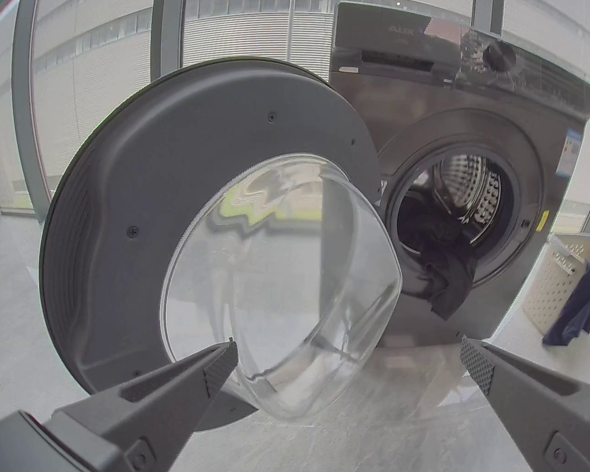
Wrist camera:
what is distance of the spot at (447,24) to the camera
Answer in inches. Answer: roughly 9.8 in
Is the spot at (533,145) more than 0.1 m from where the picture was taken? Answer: yes
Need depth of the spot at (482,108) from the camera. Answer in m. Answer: roughly 0.304 m
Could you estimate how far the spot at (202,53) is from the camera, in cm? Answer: roughly 94.9 cm
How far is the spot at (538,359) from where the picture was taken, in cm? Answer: roughly 49.9 cm
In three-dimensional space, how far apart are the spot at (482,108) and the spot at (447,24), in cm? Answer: roughly 16.2 cm
